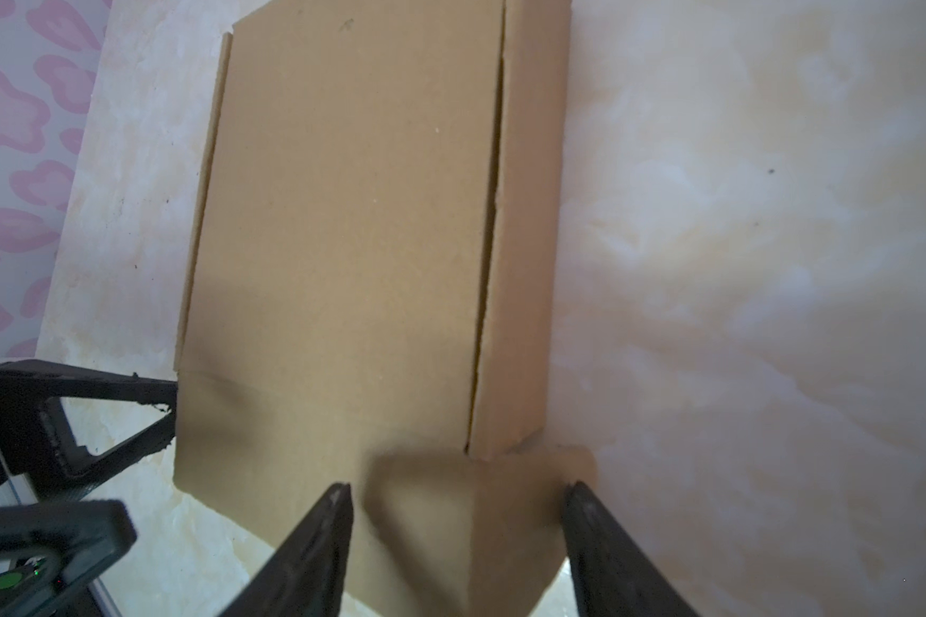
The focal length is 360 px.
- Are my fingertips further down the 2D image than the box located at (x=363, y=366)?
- yes
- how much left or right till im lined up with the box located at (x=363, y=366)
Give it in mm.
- 25 mm left
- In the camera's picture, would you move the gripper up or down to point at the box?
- up
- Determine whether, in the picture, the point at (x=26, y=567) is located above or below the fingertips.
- below
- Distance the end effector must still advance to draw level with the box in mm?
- 24 mm
